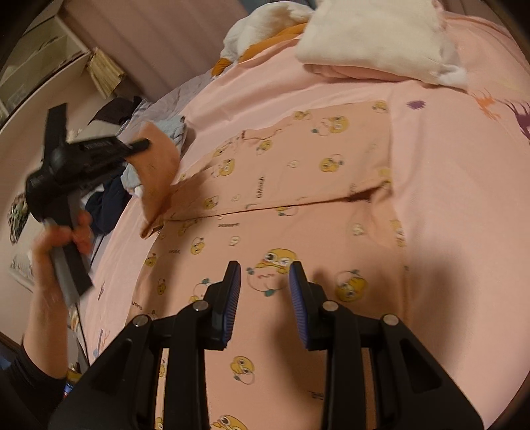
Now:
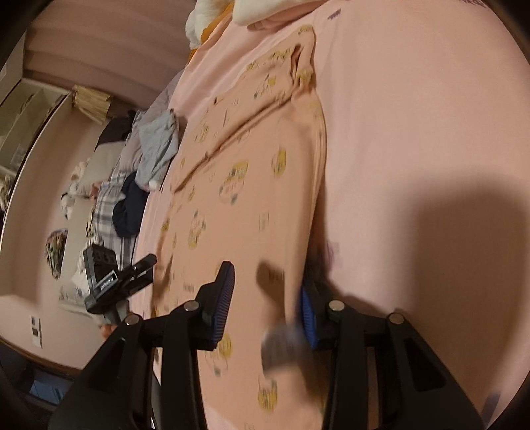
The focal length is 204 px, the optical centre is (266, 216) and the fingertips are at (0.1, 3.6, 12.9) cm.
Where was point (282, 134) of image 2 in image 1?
[352, 244]
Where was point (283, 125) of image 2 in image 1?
[354, 232]
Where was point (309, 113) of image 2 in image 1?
[391, 234]
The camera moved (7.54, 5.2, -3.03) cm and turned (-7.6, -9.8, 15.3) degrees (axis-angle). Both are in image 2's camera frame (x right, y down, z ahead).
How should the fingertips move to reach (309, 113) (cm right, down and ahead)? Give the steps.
Match in image 1: (391, 234)
Lens distortion: too large to triangulate
Estimated depth ≈ 13.7 cm
Right of the camera ≈ 3.3 cm
Down from the camera ≈ -7.8 cm
From the fingertips = (right, down, depth) - fingertips = (3.3, -7.8, 13.7) - (0.1, 3.6, 12.9) = (3.2, -11.4, 0.8) cm
Would the fingertips close on that exact spot? no
